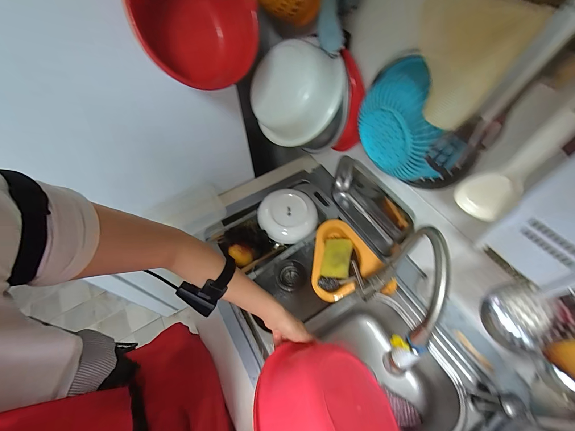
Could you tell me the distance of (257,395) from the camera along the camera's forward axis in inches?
15.78

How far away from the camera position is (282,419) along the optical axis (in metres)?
0.379

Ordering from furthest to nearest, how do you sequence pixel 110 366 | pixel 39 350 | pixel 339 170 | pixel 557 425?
pixel 339 170 > pixel 557 425 > pixel 110 366 > pixel 39 350

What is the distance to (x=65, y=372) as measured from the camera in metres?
0.212

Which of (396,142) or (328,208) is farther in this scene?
(328,208)

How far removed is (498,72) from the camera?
23.6 cm

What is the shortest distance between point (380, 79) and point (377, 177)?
10.06 inches

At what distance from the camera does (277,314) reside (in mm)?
478

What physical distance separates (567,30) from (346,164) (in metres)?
0.551

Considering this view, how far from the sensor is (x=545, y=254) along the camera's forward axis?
329mm

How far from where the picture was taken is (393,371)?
44.5cm

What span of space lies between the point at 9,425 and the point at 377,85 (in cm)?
59.0

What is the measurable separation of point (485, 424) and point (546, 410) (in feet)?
0.661

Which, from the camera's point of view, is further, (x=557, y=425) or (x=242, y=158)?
(x=242, y=158)

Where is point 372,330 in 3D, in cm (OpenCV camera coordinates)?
(27.1, 36.5, 81.6)

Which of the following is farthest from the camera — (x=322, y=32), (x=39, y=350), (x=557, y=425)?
(x=322, y=32)

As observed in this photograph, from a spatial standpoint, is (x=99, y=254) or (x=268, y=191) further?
(x=268, y=191)

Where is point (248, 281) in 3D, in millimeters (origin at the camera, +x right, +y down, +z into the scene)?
(-70, 119, 464)

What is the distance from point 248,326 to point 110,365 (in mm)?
424

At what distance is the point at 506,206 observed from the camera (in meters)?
0.350

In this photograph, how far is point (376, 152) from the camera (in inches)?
20.06

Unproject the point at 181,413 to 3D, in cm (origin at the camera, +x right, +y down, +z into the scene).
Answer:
(-15.7, 29.5, 38.2)

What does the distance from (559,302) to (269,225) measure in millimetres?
640
